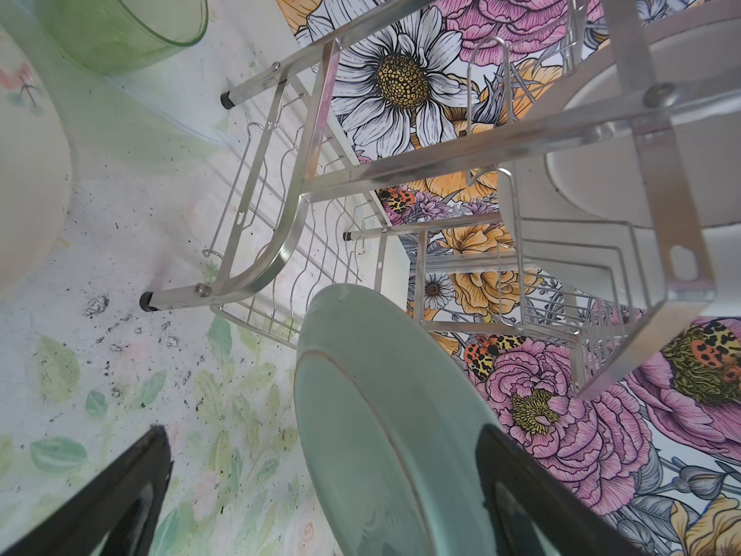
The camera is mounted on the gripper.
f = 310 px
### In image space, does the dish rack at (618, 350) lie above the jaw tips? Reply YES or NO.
YES

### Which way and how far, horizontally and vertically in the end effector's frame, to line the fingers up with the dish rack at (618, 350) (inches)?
right 6.3 in, down 1.0 in

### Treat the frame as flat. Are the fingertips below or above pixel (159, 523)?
above

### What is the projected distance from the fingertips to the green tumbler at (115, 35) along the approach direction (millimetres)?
176 mm

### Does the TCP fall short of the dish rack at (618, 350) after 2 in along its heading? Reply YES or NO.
YES

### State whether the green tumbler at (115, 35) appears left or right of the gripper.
left

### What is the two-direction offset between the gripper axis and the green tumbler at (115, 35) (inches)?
left 5.1 in, up 4.8 in

